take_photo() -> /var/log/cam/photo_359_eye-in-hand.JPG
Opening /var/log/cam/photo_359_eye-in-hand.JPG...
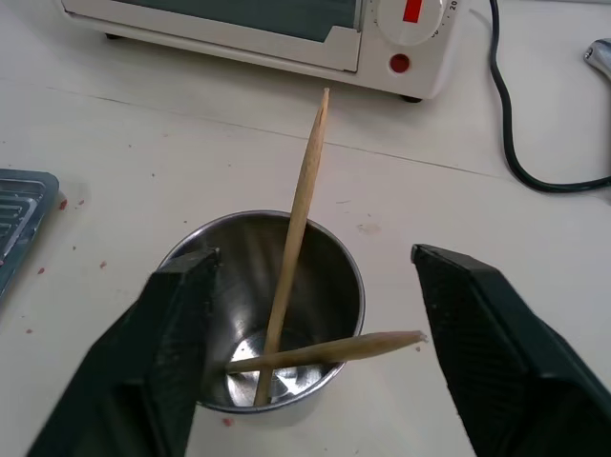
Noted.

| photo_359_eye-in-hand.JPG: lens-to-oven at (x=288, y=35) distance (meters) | 0.292 |
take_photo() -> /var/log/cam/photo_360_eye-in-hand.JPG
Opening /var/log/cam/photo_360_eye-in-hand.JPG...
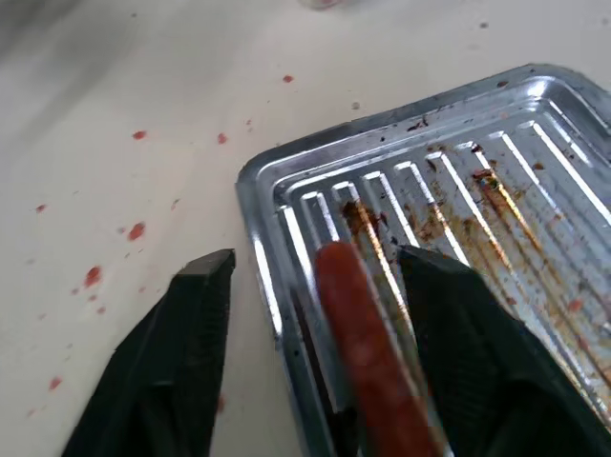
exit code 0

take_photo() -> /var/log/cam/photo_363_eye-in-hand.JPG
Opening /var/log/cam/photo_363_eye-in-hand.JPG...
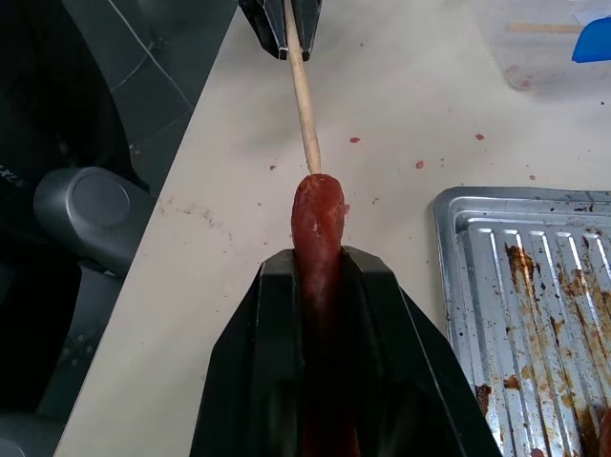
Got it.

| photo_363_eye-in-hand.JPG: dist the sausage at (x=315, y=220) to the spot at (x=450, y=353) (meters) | 0.042 |
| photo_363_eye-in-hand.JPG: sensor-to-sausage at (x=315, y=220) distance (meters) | 0.091 |
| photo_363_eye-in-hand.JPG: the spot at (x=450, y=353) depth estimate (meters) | 0.065 |
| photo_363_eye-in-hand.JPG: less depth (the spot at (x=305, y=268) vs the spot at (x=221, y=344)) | spot at (x=221, y=344) |
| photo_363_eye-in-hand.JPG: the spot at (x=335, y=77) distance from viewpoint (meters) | 0.277 |
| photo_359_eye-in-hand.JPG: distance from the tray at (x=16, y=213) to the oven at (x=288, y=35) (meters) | 0.225 |
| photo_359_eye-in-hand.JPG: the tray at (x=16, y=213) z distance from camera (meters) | 0.229 |
